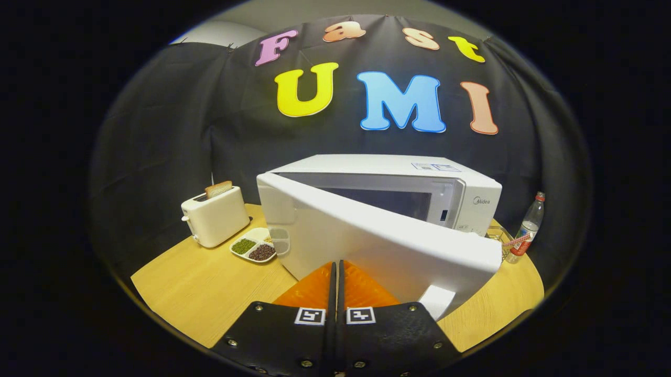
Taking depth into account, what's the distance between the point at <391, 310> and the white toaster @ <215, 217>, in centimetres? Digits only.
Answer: 50.5
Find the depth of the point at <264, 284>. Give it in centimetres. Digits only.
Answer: 28.8
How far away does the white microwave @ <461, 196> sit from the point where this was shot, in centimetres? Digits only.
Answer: 17.9
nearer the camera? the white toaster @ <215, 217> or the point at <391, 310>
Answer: point at <391, 310>
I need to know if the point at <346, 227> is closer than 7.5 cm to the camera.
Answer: No.
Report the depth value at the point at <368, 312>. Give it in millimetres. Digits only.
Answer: 66
